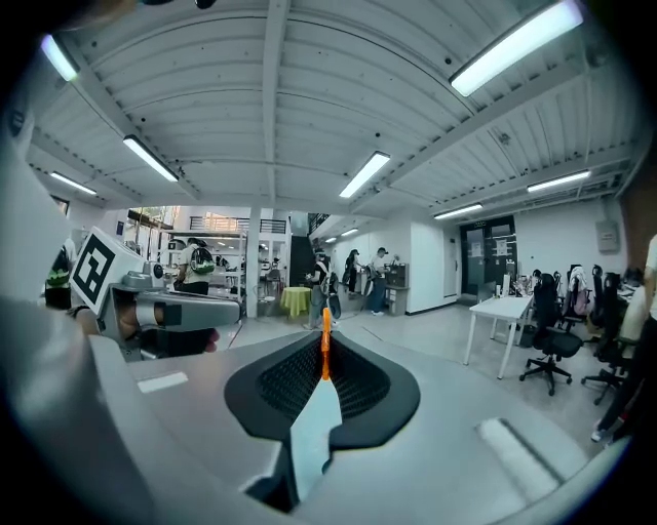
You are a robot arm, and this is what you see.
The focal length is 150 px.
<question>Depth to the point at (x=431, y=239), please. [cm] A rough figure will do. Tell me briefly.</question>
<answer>Seen from the camera, the point at (x=431, y=239) lies at a depth of 374 cm.</answer>
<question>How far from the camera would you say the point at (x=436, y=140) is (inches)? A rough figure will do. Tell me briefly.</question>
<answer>Looking through the camera, the point at (x=436, y=140) is about 58 in away.</answer>
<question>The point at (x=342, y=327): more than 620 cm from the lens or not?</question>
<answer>No.</answer>
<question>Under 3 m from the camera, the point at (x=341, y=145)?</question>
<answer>Yes.</answer>
